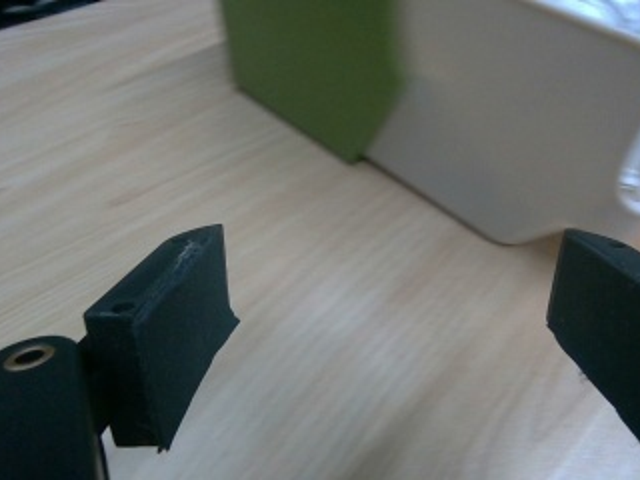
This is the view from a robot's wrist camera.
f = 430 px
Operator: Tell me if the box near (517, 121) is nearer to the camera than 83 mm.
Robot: No
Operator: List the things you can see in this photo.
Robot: There are two dark gripper fingers, a green box-like object, a whitish bin-like container and a pale wood-grain surface.
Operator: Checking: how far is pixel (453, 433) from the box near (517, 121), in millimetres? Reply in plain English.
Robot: Taking depth into account, pixel (453, 433) and the box near (517, 121) are 123 mm apart.
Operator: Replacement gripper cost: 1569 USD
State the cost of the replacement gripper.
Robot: The replacement gripper costs 1569 USD.
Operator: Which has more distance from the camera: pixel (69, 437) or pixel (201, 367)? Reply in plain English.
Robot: Comparing how far pixel (201, 367) and pixel (69, 437) are from the camera, the farther is pixel (201, 367).
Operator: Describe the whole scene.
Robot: Two dark gripper fingers reach in over a pale wood-grain surface, with an empty gap between them. Behind them, a green box-like object stands next to a whitish container with a rounded corner. A bit of something dark shows at the top left corner, and the background is somewhat blurry.
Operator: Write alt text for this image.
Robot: Dark gripper fingers spread open above a light wood-grain surface, with a green box-like object and a whitish container behind.
